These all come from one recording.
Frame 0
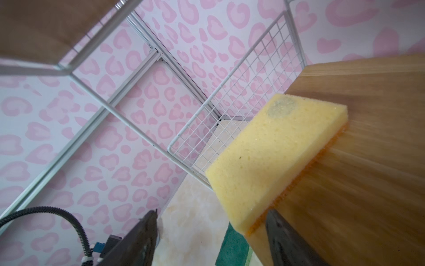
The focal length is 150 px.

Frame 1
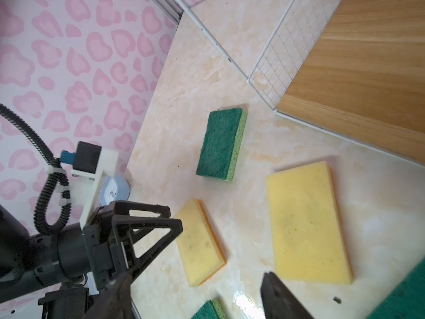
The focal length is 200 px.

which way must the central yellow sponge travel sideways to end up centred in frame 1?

left

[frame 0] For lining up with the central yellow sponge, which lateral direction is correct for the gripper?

right

